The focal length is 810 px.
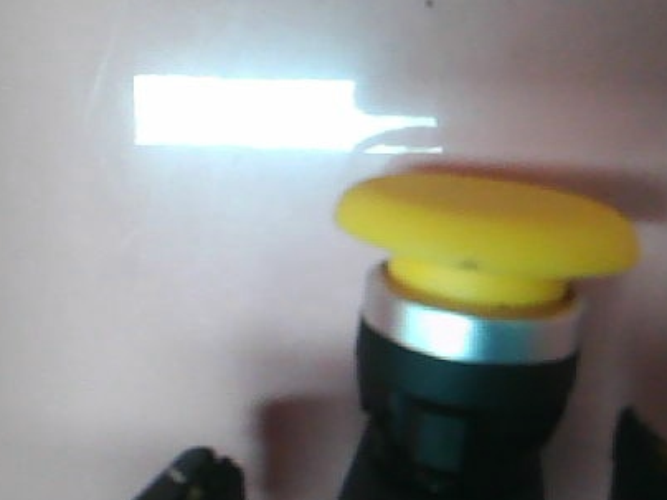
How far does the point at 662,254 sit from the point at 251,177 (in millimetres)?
68

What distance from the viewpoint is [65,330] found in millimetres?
148

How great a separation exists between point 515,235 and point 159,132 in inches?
2.70

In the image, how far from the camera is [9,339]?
0.150 meters

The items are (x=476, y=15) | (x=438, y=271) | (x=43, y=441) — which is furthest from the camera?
(x=43, y=441)

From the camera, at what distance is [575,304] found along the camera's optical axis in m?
0.100

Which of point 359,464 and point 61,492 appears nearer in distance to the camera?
point 359,464

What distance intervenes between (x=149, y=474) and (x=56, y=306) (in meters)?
0.034

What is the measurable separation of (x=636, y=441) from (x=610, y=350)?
2.7 centimetres

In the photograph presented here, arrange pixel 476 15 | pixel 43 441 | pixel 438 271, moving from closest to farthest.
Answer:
pixel 438 271 < pixel 476 15 < pixel 43 441

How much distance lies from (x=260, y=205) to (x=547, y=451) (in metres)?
0.064

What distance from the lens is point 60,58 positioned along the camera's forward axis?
138mm

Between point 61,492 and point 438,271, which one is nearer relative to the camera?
point 438,271

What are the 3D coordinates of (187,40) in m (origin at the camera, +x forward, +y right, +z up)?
(0.134, -0.023, 0.033)

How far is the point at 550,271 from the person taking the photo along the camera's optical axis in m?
0.094

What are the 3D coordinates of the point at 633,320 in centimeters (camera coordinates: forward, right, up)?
(13.0, 4.9, -1.2)

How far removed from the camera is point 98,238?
0.143 meters

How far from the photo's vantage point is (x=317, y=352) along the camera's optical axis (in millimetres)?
141

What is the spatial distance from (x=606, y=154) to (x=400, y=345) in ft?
0.173

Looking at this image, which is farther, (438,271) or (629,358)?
(629,358)

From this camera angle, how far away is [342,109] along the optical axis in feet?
0.432

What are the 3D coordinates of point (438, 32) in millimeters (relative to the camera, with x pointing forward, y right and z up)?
(127, 16, 34)

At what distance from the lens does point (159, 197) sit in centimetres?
14.0
